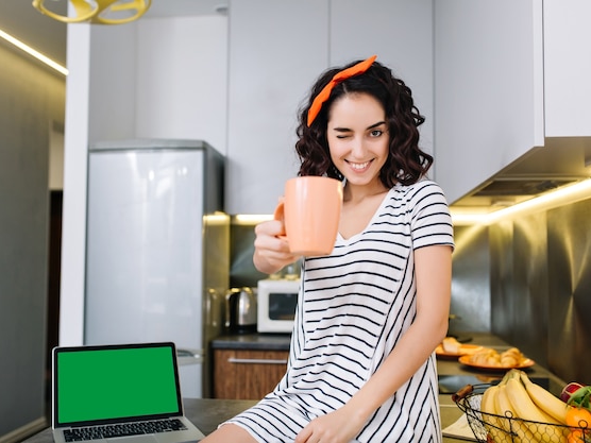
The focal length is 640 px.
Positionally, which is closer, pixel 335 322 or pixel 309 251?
pixel 309 251

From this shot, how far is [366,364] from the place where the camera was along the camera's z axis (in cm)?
103

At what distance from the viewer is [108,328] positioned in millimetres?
2726

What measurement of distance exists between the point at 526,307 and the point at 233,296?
1.41m

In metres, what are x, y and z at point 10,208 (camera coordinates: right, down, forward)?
(-1.82, -0.08, 4.05)

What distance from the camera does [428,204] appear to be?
1023 mm

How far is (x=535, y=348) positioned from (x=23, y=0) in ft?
9.79

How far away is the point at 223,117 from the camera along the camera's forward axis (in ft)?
10.5

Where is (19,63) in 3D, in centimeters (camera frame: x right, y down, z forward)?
(-180, -104, 416)

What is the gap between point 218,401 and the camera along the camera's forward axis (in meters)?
1.49

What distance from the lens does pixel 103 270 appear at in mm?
2740

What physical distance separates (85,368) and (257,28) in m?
2.25

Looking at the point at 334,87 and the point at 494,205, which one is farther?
the point at 494,205

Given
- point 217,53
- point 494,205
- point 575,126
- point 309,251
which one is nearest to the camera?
point 309,251

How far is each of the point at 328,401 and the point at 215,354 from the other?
182 cm

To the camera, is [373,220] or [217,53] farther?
[217,53]

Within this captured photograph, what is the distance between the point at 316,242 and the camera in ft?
2.48

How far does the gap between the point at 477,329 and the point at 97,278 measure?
184 cm

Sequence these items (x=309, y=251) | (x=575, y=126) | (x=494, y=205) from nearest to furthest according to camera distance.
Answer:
(x=309, y=251) → (x=575, y=126) → (x=494, y=205)

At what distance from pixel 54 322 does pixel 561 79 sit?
5770mm

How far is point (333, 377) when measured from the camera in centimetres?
106

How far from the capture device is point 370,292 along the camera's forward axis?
1.06 meters

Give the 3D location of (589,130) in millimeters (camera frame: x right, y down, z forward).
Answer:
(477, -148, 1031)
